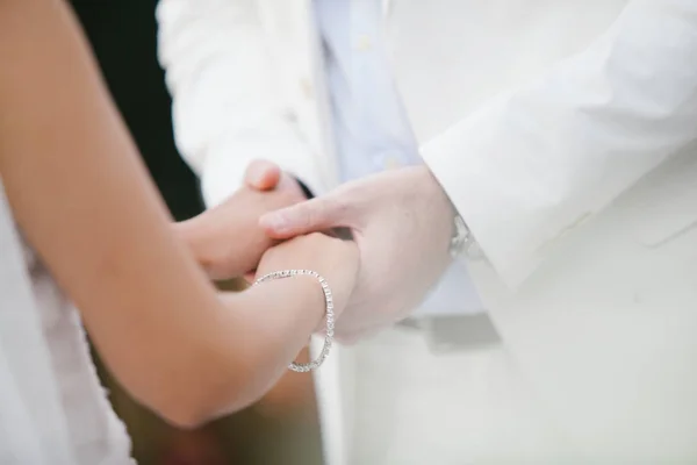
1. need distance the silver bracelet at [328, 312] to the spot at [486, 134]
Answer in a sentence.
The direct distance between the silver bracelet at [328, 312] and the spot at [486, 134] works out to 18.7 cm.
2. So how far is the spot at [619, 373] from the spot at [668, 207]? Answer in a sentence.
The actual distance between the spot at [619, 373] and the spot at [668, 207] is close to 12.6 cm.
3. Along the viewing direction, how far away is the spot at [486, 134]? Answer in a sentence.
Looking through the camera, the spot at [486, 134] is about 73.6 cm away.
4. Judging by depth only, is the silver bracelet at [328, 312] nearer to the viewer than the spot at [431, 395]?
Yes.
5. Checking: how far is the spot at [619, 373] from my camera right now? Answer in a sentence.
The camera sees the spot at [619, 373] at a depth of 77.5 cm.
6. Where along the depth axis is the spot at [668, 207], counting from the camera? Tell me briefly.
The spot at [668, 207] is at a depth of 75.5 cm.
